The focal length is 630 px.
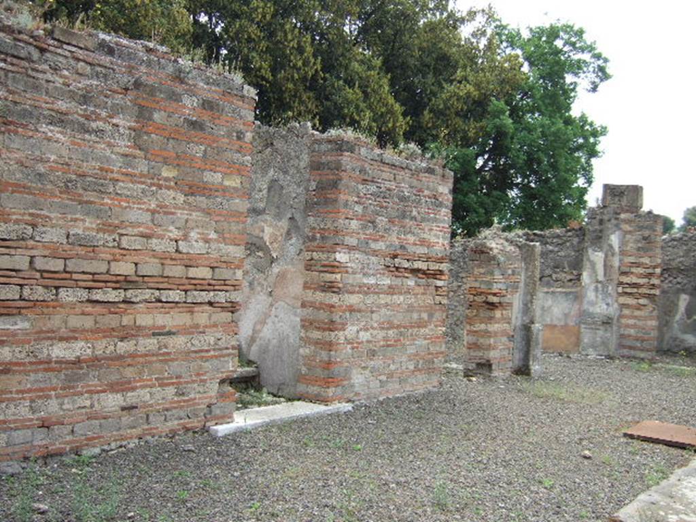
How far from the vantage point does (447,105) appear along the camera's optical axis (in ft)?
61.9

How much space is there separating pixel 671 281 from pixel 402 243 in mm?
9585

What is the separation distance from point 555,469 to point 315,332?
2874mm

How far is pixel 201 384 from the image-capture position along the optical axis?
565 cm

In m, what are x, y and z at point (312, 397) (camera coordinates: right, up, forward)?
(-0.39, -1.52, 7.05)

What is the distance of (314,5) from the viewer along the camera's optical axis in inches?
661

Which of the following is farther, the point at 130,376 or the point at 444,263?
the point at 444,263

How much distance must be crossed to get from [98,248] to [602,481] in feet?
14.9

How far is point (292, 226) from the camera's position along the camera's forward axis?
7.34 m

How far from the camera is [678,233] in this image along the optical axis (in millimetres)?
14898

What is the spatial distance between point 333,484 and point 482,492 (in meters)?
1.14

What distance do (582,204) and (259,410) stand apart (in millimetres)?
17727

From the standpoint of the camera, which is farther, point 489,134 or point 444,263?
point 489,134

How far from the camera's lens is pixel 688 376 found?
1135 cm

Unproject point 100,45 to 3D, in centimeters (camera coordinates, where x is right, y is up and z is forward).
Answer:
(-195, 170, 500)

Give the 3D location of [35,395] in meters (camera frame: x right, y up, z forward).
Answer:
(-2.25, -0.97, 4.57)

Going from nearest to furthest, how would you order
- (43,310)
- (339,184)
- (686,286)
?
(43,310), (339,184), (686,286)

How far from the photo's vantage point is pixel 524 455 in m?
5.94

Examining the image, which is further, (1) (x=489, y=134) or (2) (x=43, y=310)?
(1) (x=489, y=134)

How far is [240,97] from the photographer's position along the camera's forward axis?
19.3ft

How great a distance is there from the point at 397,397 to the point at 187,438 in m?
3.13

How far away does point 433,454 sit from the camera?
575cm

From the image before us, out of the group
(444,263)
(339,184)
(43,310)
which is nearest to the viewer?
(43,310)
